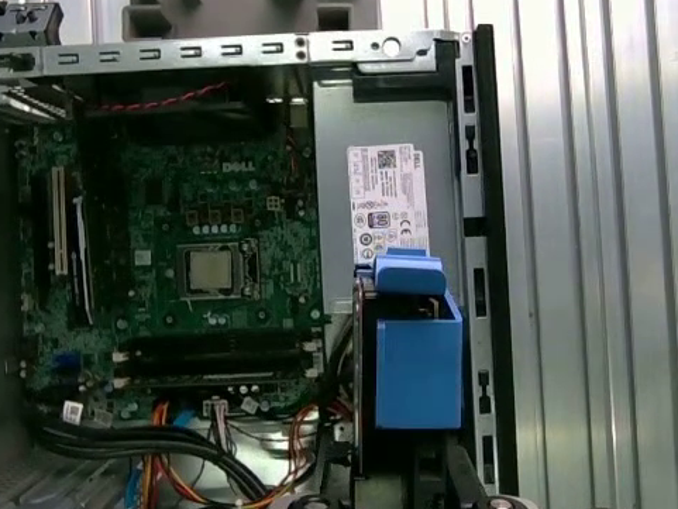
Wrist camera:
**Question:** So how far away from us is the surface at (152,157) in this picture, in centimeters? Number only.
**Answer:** 45.6

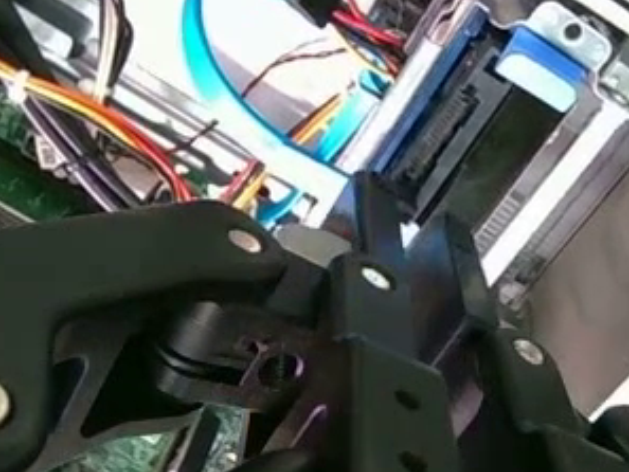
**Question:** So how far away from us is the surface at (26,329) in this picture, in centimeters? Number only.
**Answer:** 8.1

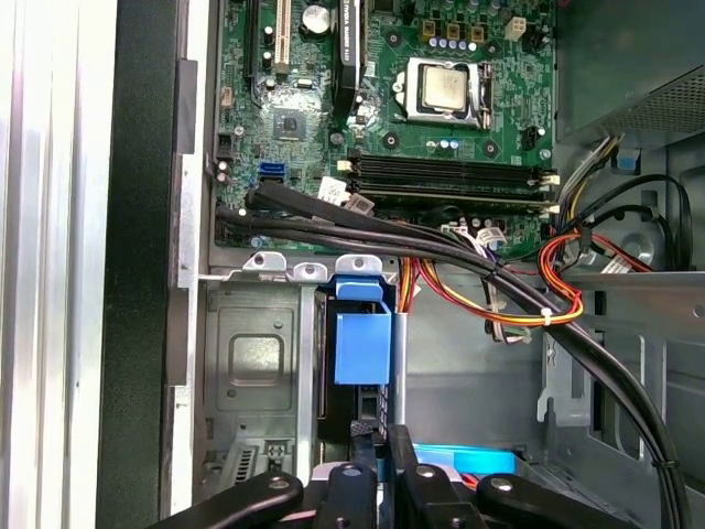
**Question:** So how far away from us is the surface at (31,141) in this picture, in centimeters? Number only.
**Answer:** 29.4

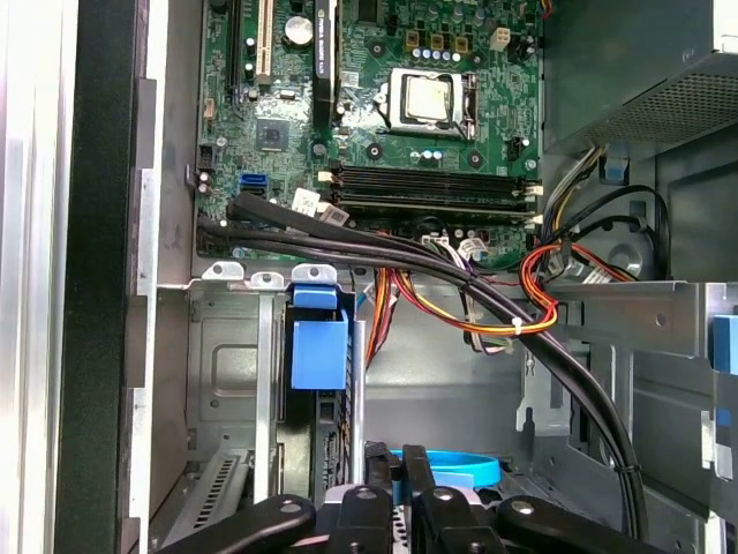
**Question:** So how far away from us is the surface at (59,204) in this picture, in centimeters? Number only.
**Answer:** 31.1

